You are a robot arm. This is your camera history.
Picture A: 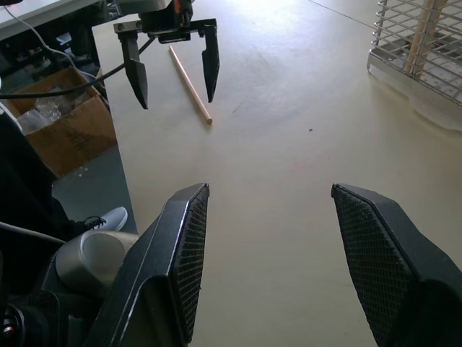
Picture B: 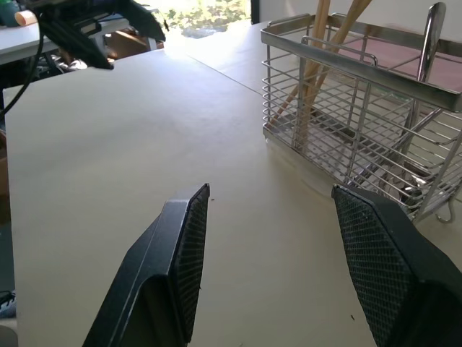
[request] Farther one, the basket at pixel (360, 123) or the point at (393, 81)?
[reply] The basket at pixel (360, 123)
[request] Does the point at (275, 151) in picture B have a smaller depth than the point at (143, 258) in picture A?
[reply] Nope
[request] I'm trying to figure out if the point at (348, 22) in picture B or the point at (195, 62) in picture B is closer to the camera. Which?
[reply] The point at (348, 22) in picture B
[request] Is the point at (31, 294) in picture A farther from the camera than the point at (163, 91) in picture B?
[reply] Nope
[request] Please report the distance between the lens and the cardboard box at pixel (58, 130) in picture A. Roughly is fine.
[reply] Approx. 1167 millimetres
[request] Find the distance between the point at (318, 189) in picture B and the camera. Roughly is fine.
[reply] Approx. 307 millimetres
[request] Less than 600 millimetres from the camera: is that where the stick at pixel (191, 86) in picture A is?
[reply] Yep
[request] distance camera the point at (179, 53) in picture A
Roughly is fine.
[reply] Approx. 469 millimetres
